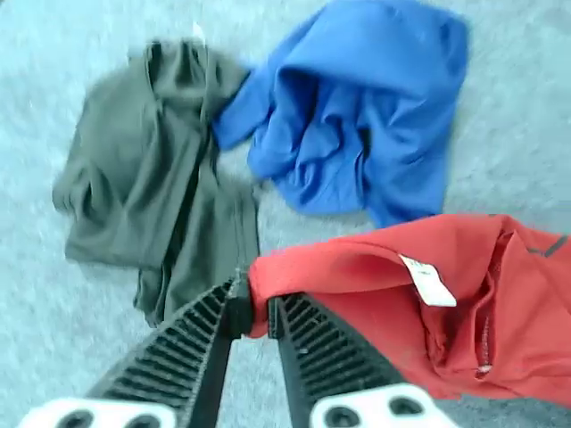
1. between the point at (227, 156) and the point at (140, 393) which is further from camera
The point at (227, 156)
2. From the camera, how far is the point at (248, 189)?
13.0 inches
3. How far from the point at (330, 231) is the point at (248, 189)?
2.9 inches
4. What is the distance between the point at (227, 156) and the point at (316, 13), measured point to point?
5.5 inches
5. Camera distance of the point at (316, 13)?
13.4 inches
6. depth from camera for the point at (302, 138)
12.8 inches
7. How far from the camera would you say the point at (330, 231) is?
12.8 inches
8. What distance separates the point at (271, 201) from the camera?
13.2 inches
